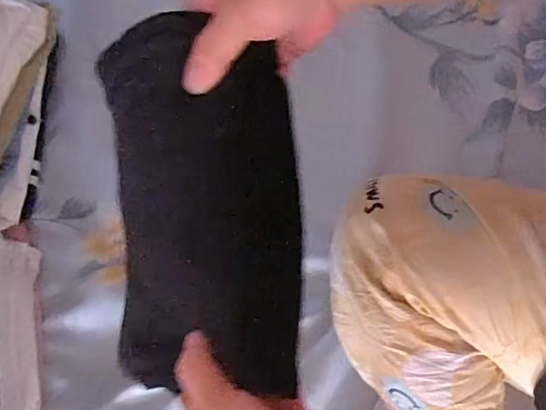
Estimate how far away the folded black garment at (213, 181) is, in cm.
33.5
